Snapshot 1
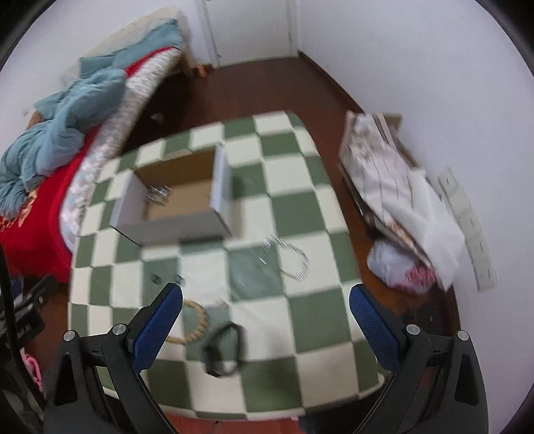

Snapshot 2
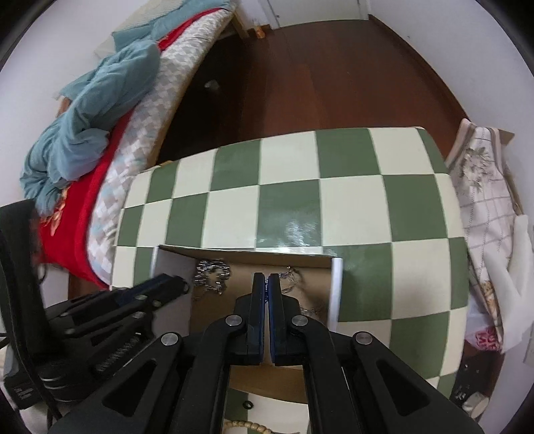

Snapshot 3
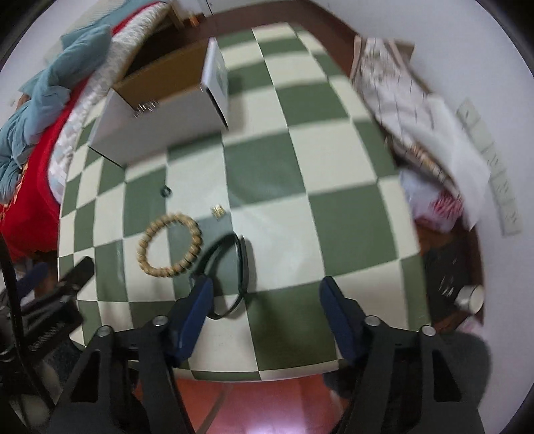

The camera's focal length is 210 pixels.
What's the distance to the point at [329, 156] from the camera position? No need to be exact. Approx. 20 centimeters
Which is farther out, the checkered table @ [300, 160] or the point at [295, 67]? The point at [295, 67]
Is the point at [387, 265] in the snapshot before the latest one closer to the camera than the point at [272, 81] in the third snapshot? Yes
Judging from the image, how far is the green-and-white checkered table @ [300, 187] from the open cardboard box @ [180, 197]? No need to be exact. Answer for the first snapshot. Approx. 21 centimeters
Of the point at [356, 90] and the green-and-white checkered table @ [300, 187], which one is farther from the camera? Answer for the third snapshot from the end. The point at [356, 90]
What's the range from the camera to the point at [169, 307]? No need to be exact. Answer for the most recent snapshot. Approx. 19 centimeters
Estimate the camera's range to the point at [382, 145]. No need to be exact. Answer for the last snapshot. Approx. 19 centimeters
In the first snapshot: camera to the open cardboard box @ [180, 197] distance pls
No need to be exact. Approx. 35 centimeters
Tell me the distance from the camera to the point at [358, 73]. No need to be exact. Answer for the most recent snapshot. Approx. 48 centimeters
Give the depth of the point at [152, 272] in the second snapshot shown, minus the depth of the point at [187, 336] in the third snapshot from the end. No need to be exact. -6 centimeters
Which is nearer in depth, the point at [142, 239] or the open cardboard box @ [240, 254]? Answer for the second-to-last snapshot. The open cardboard box @ [240, 254]
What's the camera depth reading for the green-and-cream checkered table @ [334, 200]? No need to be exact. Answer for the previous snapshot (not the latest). Approx. 22 centimeters
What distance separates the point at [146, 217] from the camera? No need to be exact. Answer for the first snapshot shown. Approx. 34 centimeters
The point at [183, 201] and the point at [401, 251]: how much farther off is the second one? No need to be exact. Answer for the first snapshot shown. Approx. 22 centimeters
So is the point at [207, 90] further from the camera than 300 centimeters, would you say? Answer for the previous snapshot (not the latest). No
